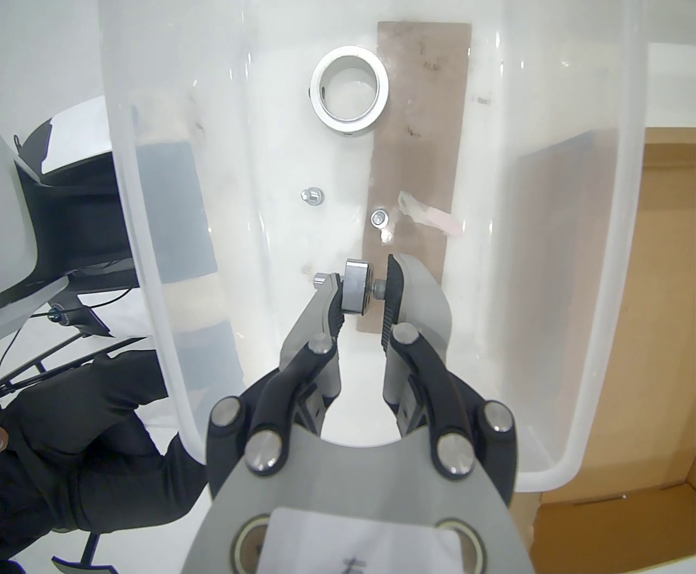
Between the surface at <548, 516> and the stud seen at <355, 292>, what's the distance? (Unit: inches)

Taking depth into account, the surface at <548, 516> and the stud seen at <355, 292> are 11.6 inches apart.

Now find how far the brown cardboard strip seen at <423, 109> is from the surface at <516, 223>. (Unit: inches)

Going straight from the surface at <516, 223> to the brown cardboard strip seen at <423, 109> covers 3.8 inches.

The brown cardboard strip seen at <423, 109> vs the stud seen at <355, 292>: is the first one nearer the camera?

No

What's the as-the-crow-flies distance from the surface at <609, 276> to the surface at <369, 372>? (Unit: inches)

Straight-line distance, the surface at <609, 276> to the surface at <369, 372>: 6.8 inches.

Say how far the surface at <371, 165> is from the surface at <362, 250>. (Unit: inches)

The direct distance between the surface at <371, 165> and the surface at <362, 250> works out to 2.4 inches.

